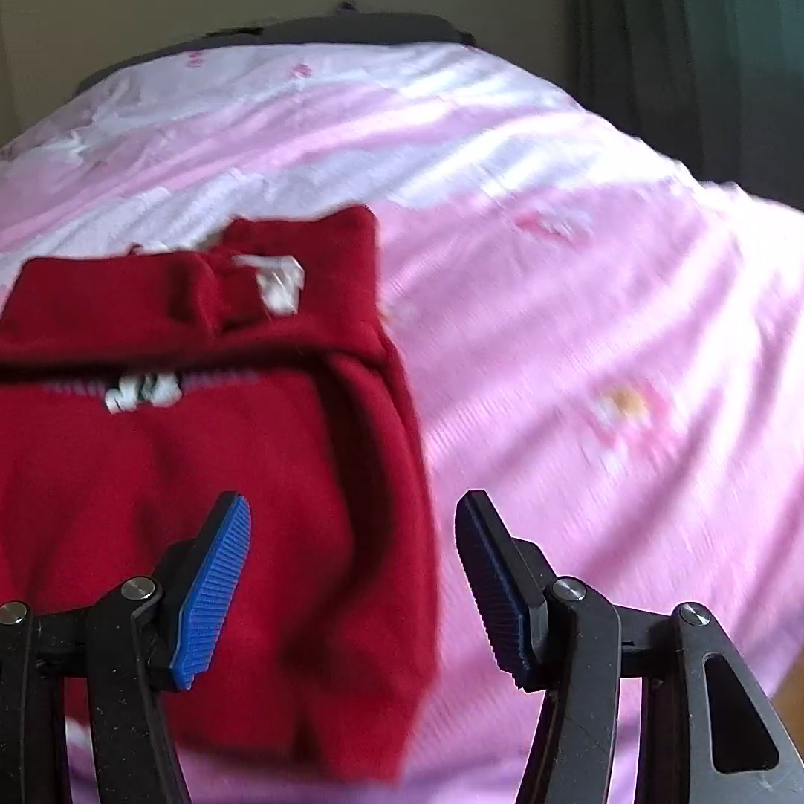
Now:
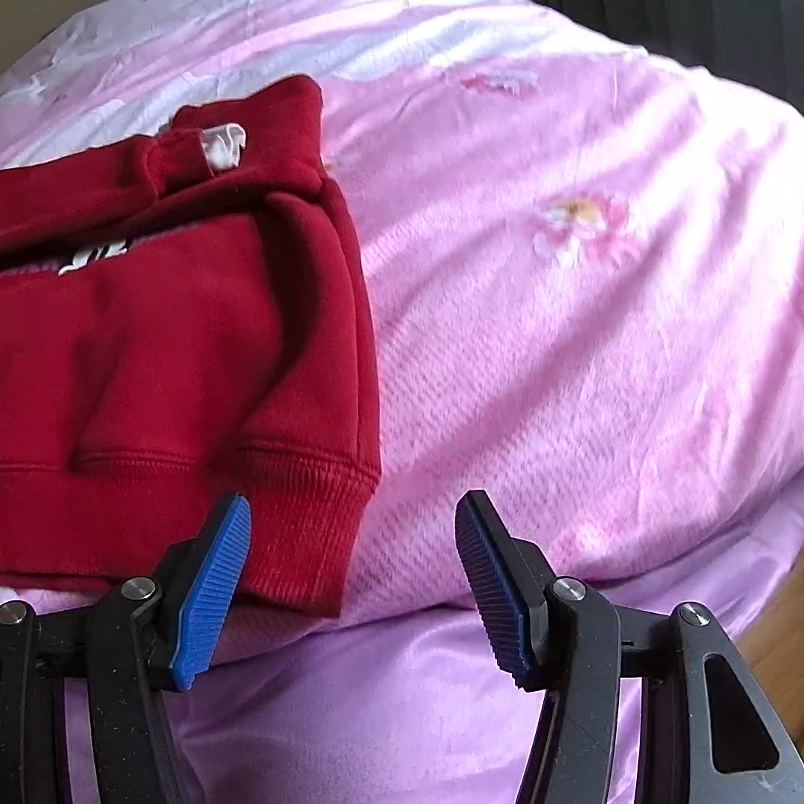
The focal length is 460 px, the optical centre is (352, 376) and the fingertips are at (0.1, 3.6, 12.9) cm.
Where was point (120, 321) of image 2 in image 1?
[185, 494]
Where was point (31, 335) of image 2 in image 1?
[83, 478]
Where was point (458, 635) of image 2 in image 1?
[493, 782]
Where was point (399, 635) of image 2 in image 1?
[441, 786]
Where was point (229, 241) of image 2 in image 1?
[292, 410]
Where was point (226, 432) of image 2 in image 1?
[298, 631]
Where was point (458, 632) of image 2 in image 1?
[493, 780]
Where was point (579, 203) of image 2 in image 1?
[626, 390]
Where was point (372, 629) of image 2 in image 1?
[420, 786]
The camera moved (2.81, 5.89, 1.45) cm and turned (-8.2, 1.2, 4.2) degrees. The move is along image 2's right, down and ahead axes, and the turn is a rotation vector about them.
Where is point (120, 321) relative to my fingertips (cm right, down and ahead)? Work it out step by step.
Match in image 1: (185, 494)
Lens distortion: too large to triangulate
Estimated depth ≈ 19.3 cm
Right of the camera ≈ -10.8 cm
Down from the camera ≈ -2.6 cm
From the fingertips = (right, down, depth) − fingertips = (-10.8, -2.6, 19.3) − (0.1, 3.6, 12.9) = (-10.9, -6.2, 6.4) cm
Would closing now pinch that exact spot? no
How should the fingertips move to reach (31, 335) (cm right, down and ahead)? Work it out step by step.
Match in image 1: (83, 478)
Lens distortion: too large to triangulate
Estimated depth ≈ 20.0 cm
Right of the camera ≈ -17.1 cm
Down from the camera ≈ -2.2 cm
From the fingertips = (right, down, depth) − fingertips = (-17.1, -2.2, 20.0) − (0.1, 3.6, 12.9) = (-17.2, -5.8, 7.1) cm
Would closing now pinch that exact spot? no
